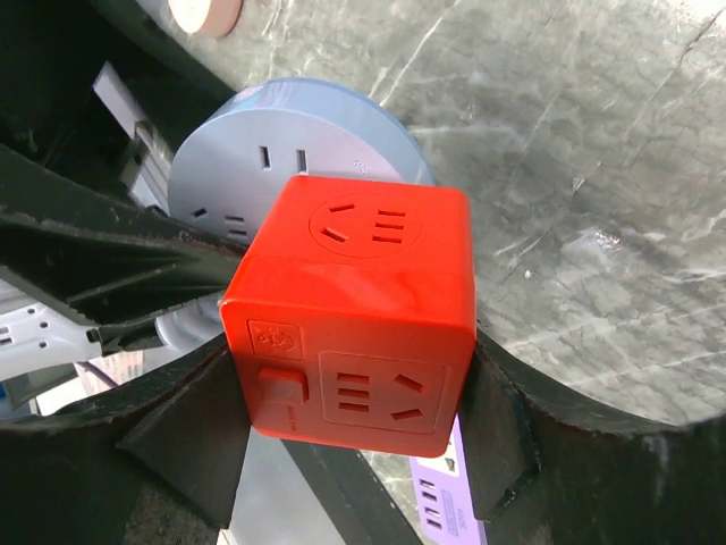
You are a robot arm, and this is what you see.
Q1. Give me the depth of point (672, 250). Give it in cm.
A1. 19.6 centimeters

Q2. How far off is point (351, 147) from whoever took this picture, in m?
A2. 0.137 meters

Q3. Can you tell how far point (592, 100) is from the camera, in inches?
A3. 8.1 inches

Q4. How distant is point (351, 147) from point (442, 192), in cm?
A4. 3.1 centimeters

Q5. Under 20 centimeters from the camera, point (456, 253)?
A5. yes

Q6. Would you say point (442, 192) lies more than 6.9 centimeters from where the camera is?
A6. yes

